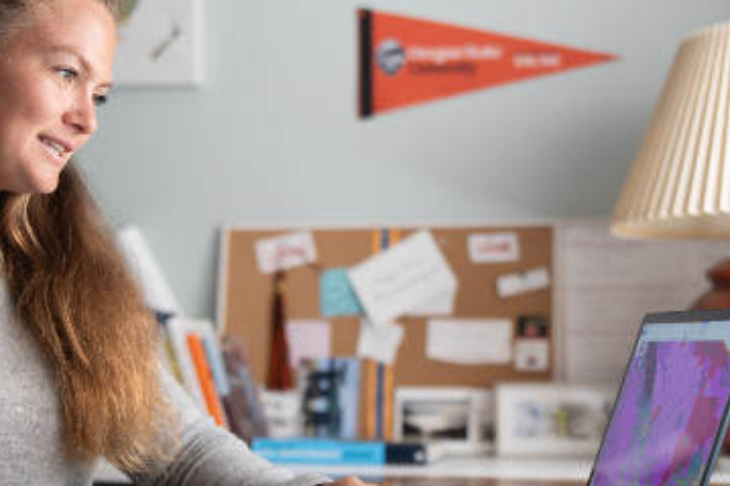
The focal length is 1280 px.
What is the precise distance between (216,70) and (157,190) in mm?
247

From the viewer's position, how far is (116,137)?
2386mm

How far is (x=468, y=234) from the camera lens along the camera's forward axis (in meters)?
2.24

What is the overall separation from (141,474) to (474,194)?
3.54 ft

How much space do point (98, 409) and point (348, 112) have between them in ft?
3.86

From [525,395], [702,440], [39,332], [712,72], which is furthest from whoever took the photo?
[525,395]

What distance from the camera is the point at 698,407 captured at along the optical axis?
40.1 inches

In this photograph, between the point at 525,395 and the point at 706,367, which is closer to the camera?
the point at 706,367

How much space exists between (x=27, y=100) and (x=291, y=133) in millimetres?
1084

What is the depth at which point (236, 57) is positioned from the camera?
7.75 ft

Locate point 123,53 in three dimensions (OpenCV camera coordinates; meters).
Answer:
(-0.45, -0.35, 2.36)

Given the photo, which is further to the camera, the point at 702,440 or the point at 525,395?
the point at 525,395

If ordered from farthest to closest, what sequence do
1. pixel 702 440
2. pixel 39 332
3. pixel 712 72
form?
pixel 712 72, pixel 39 332, pixel 702 440

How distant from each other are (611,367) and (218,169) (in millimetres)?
791

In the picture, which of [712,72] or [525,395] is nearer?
[712,72]

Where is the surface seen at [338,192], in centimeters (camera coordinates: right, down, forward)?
(-5, -9, 231)

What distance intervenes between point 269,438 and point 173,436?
769 millimetres

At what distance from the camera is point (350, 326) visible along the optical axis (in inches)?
88.7

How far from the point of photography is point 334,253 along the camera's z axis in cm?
228

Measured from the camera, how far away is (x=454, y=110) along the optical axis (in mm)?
2269

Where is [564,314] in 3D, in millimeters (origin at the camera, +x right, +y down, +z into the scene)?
(340, 121, 2186)

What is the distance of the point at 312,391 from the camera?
2.23 meters

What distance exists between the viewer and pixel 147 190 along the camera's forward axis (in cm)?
238
